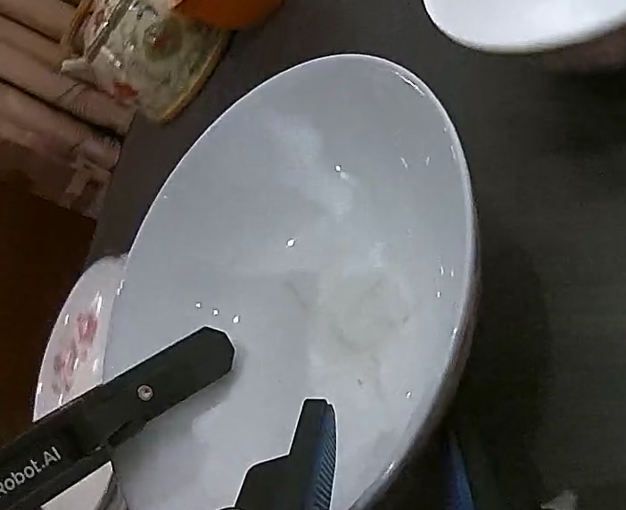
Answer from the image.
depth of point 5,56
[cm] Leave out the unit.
73.4
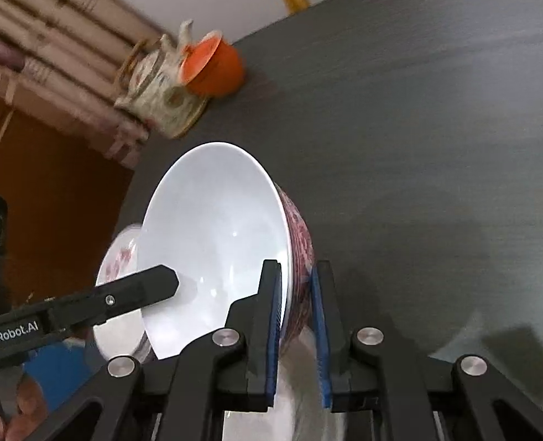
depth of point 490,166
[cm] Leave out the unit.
18.9
